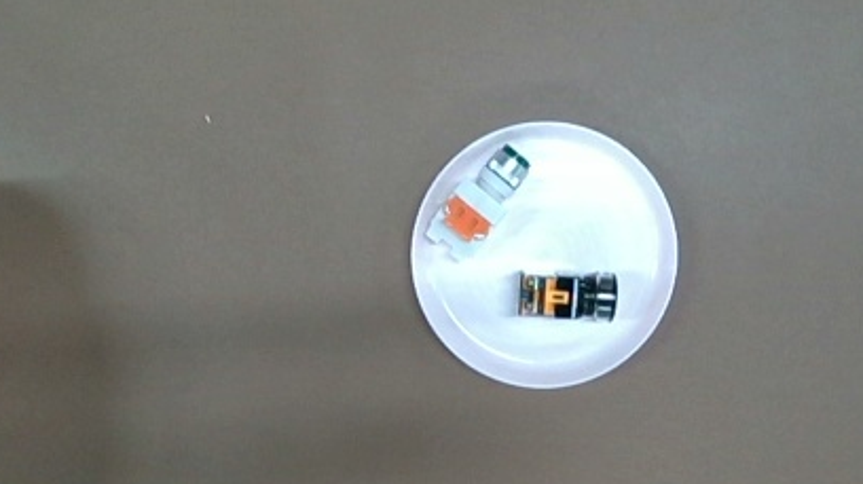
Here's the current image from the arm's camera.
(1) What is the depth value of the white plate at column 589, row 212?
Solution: Around 57.5 centimetres.
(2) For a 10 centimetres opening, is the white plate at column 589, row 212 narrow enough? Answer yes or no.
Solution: No.
